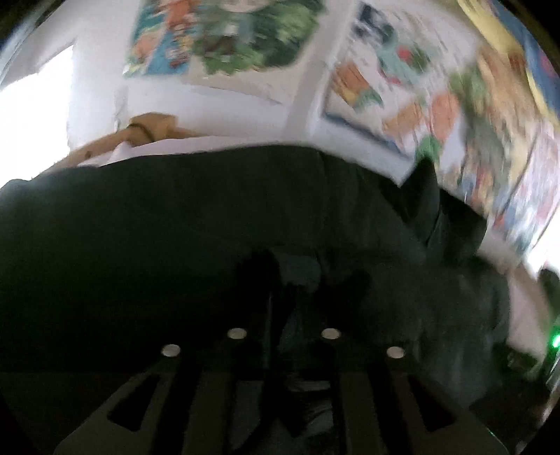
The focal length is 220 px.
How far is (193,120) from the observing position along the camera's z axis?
0.40 meters

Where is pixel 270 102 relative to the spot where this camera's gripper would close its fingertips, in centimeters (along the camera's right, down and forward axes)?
(-2.1, -28.8, 22.6)

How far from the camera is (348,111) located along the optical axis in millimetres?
335

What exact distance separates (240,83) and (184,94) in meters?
0.14

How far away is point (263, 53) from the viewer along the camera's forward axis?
291 mm

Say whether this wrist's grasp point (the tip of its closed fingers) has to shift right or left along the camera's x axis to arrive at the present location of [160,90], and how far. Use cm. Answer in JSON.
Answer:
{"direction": "left", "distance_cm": 28.4}

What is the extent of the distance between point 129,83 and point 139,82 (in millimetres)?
46

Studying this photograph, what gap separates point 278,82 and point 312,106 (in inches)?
3.15

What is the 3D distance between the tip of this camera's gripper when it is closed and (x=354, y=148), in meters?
0.35

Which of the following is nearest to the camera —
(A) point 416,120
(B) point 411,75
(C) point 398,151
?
(B) point 411,75

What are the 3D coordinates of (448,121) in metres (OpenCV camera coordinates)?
(0.334, -0.226, 0.284)

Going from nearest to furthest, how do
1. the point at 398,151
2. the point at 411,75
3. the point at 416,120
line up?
the point at 411,75 < the point at 416,120 < the point at 398,151

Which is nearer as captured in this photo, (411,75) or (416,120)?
(411,75)

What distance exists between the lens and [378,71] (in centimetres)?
26.8

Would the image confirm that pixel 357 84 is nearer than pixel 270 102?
Yes

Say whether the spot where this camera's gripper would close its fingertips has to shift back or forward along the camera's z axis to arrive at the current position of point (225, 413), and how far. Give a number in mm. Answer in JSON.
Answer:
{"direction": "back", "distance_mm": 92}

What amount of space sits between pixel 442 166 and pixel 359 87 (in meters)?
0.24

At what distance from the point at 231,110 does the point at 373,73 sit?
0.938 ft

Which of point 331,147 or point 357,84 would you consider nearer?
point 357,84

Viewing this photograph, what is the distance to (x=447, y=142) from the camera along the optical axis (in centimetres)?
31.2

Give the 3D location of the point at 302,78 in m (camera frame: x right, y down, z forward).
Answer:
(0.038, -0.284, 0.314)

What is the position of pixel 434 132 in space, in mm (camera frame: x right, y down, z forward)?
(302, -201, 309)

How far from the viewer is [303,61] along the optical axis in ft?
0.95

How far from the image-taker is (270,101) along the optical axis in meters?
0.35

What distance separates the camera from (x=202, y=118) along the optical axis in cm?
39.5

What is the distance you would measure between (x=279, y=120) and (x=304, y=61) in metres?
0.13

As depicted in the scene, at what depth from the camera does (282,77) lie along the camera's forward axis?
1.045 feet
